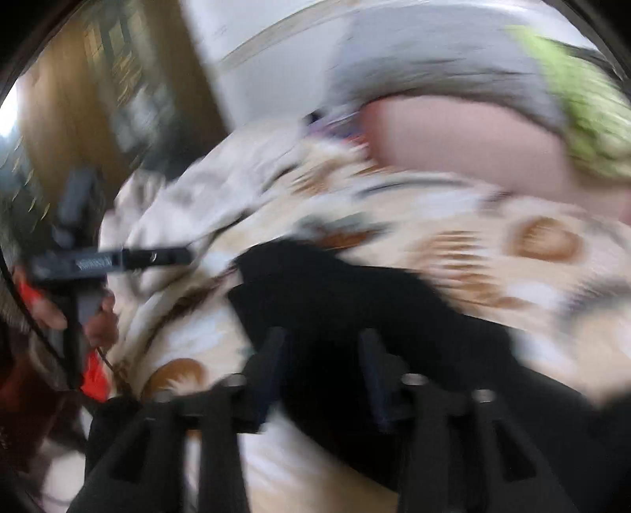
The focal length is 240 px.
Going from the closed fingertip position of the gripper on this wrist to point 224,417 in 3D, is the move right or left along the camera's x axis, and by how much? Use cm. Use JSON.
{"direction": "left", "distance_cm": 2.9}

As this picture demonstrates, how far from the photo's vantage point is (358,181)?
445 millimetres

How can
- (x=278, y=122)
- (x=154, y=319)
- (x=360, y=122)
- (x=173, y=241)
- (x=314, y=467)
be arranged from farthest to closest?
(x=278, y=122)
(x=360, y=122)
(x=173, y=241)
(x=154, y=319)
(x=314, y=467)

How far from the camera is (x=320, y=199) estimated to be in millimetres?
416

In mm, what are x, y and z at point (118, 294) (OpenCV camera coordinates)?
(-420, 47, 374)

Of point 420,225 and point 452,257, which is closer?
point 452,257

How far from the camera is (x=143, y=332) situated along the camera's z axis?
0.913 ft

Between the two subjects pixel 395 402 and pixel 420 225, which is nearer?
pixel 395 402

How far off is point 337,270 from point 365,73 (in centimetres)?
50.8

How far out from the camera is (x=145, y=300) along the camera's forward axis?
1.087 feet

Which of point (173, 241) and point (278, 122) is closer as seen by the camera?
point (173, 241)

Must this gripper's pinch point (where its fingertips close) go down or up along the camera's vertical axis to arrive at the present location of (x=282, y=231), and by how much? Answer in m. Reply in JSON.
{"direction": "up", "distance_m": 0.095}

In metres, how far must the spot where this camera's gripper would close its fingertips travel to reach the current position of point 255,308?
0.120

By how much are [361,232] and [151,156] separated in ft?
3.576

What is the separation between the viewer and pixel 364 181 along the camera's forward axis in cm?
43.7

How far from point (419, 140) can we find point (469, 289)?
0.391 meters

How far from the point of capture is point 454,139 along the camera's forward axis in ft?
1.305

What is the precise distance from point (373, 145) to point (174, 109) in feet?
3.224

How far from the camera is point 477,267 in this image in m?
0.236

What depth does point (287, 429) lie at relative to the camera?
0.549ft

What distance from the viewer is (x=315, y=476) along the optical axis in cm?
13.3

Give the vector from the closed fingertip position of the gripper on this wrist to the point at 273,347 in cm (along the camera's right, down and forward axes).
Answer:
(-2.1, -0.5, -3.0)

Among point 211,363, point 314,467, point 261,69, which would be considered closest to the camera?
point 314,467

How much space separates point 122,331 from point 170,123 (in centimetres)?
103.2

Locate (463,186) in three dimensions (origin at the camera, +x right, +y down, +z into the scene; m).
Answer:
(0.257, -0.155, 0.366)

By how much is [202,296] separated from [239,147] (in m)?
0.582

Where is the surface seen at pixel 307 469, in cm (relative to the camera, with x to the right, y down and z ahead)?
(-1.1, 14.8, 13.9)
